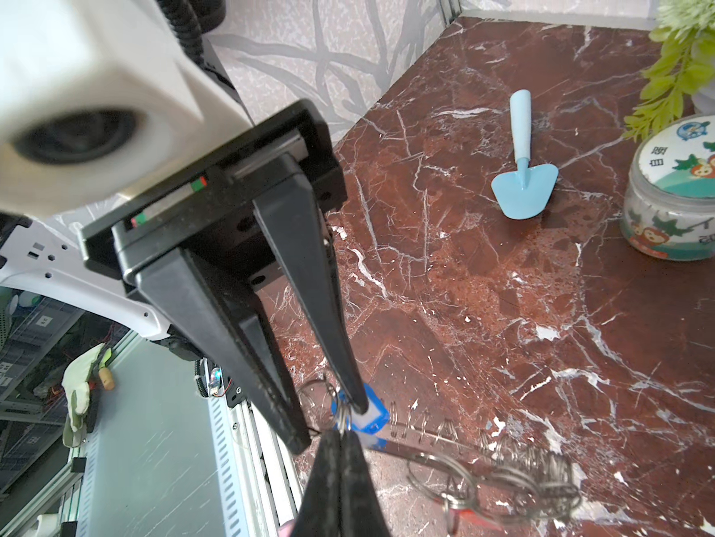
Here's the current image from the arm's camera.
Pixel [600, 300]: more than 500 mm from the lens or not?
No.
What is the distance between the camera and pixel [180, 424]?
533 mm.
Please report the distance between the lens and pixel [96, 195].
70 mm.
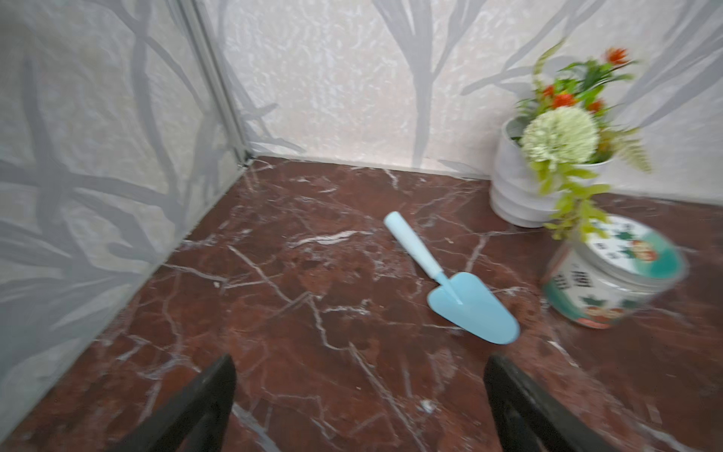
Pixel [526, 369]: more than 120 mm from the lens or not?
Yes.
What is the distance between the camera and pixel [134, 122]?
373 mm.
Please report the distance between the lens and pixel [278, 116].
526 mm.
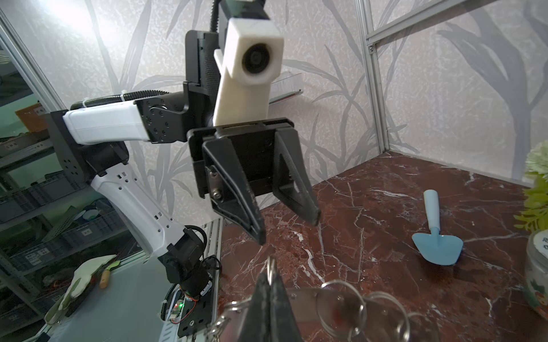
Pixel [485, 97]: more than 1000 mm from the lens or not?
No.
What is the distance between the camera and pixel [143, 266]?
684 mm.
Please report the distance between the lens and pixel [107, 326].
493 mm.
